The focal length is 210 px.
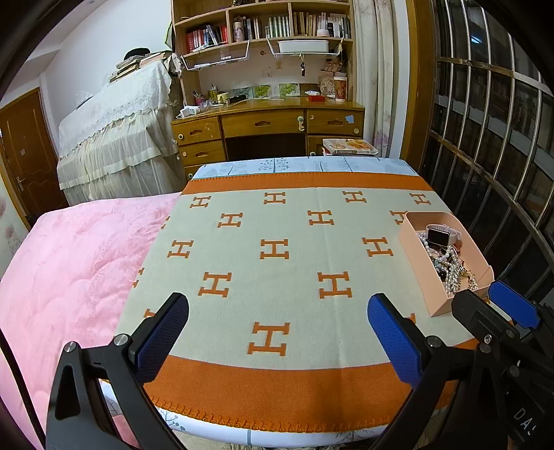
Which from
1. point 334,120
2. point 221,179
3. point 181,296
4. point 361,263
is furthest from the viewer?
point 334,120

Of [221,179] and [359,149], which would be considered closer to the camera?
[221,179]

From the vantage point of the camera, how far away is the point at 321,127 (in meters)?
1.09

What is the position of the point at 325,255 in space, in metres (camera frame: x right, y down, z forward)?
(0.079, 0.032, 0.327)

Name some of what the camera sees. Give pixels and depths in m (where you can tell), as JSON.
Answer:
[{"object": "wooden desk", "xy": [270, 125], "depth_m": 1.110}, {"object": "pink quilt", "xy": [69, 270]}]

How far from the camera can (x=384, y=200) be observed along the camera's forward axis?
1.385ft

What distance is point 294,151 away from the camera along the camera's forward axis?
1.29 meters

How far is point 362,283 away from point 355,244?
0.258 feet

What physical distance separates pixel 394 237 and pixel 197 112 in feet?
4.36

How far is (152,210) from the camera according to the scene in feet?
2.30

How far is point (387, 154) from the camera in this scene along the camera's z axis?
110.0 cm

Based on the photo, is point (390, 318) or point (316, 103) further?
point (316, 103)

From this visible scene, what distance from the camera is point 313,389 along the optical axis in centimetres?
18.7

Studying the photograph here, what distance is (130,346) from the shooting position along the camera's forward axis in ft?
0.20

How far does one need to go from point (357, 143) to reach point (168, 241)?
3.216ft

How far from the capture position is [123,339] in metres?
0.06

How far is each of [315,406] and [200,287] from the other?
0.23m

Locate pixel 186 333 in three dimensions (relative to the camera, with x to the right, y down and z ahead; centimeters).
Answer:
(-12.0, 13.3, 24.6)
